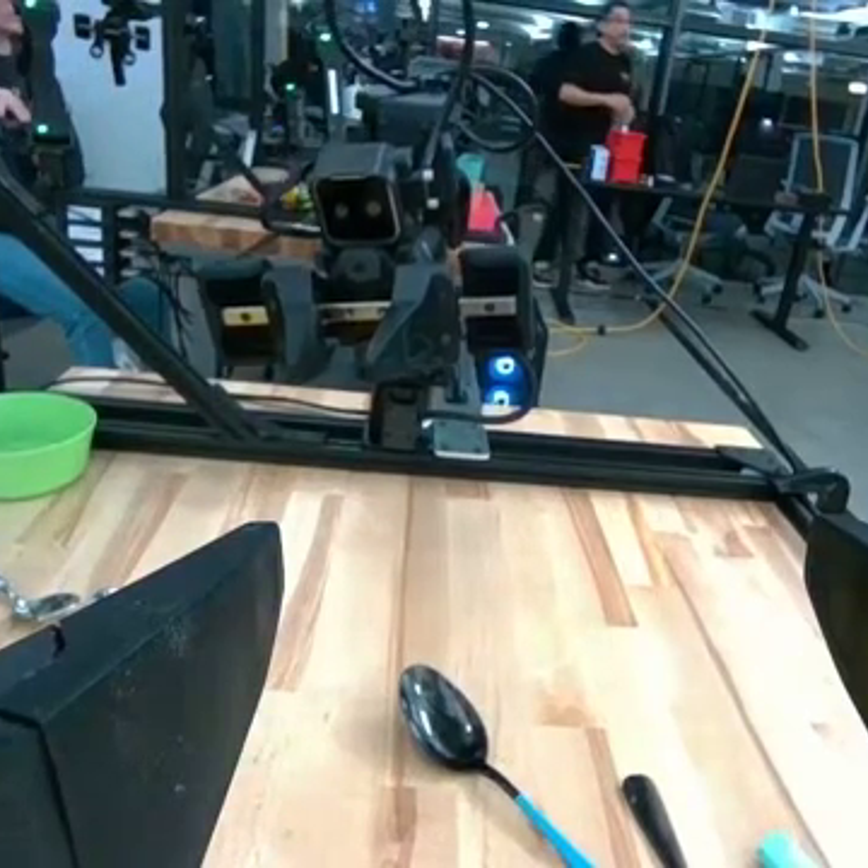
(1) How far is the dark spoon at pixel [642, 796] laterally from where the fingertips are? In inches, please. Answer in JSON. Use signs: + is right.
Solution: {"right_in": 3}
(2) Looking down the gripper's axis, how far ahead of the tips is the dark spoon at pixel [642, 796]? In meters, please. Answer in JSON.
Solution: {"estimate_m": 0.22}
